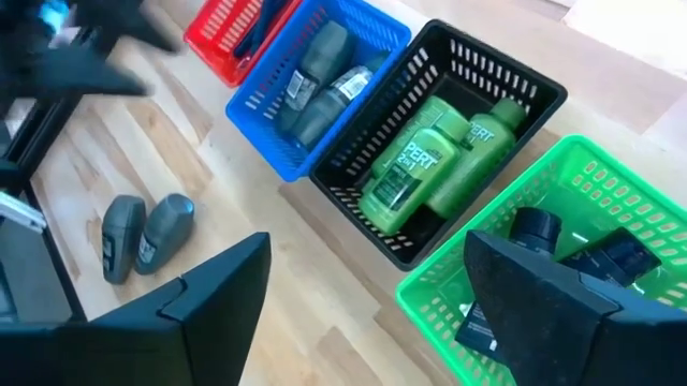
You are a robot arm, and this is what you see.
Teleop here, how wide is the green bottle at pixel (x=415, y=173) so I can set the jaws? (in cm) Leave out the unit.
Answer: 3.6
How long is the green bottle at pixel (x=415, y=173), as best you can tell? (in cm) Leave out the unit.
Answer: 9.7
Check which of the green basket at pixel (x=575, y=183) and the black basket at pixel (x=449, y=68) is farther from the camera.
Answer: black basket
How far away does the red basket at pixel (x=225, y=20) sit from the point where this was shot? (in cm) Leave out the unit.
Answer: 37.9
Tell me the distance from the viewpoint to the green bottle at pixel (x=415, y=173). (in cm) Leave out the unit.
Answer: 24.4
